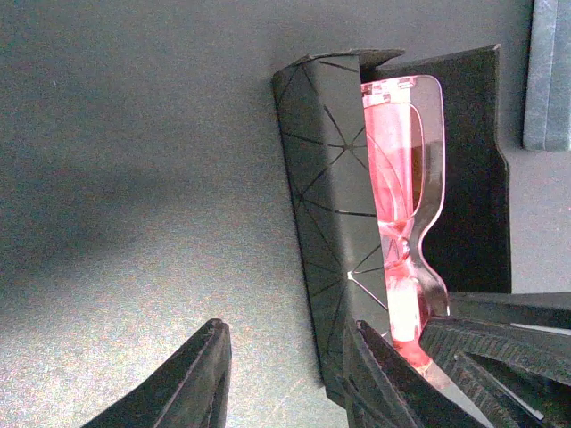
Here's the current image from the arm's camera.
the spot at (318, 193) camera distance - 14.5 cm
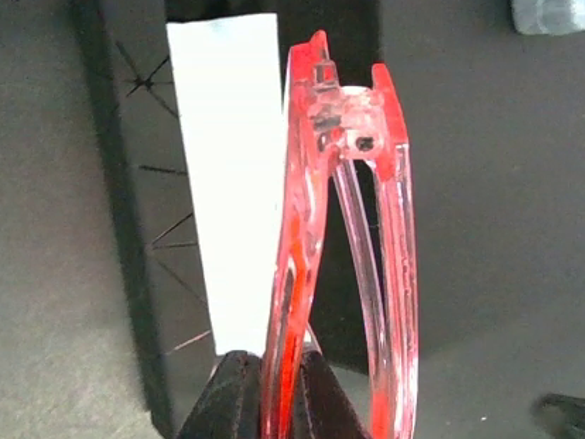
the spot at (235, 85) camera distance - 20.2 cm
